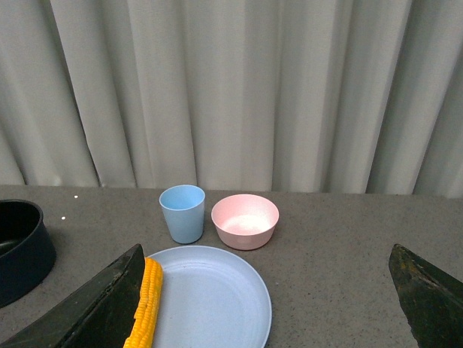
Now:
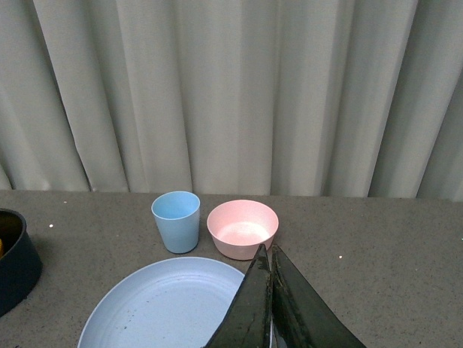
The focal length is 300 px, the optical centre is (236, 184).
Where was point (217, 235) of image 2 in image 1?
[221, 226]
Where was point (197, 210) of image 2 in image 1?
[202, 202]
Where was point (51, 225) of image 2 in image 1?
[63, 217]
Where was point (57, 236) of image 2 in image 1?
[69, 228]
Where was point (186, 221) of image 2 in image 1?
[192, 213]
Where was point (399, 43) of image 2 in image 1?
[393, 46]
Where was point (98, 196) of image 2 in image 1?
[107, 192]
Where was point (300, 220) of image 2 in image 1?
[300, 214]
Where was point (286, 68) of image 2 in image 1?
[287, 70]
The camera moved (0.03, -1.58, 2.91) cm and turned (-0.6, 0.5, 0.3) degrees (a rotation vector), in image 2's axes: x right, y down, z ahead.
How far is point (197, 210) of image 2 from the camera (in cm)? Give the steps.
Same point in image 1: (202, 202)
Lens distortion: small
Corrected for the turn = (202, 202) rotated by (0.6, -0.5, -0.3) degrees = (199, 199)
Shift in y = 199 - 210 = -11 px
Pixels from centre = 199 - 184 = 15 px
Depth = (focal length × move down - pixels from centre × move ahead) / shift = (300 × (-1.58) - 15 × 2.91) / (-11) = (-474 - 43.65) / (-11) = -517.65 / (-11) = 47.1 cm
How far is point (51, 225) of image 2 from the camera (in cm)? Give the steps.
Same point in image 1: (63, 217)
Lens distortion: small
Corrected for the turn = (63, 217) rotated by (0.6, -0.5, -0.3) degrees = (60, 215)
Shift in y = 215 - 225 = -10 px
Pixels from centre = 215 - 184 = 31 px
Depth = (focal length × move down - pixels from centre × move ahead) / shift = (300 × (-1.58) - 31 × 2.91) / (-10) = (-474 - 90.21) / (-10) = -564.21 / (-10) = 56.4 cm
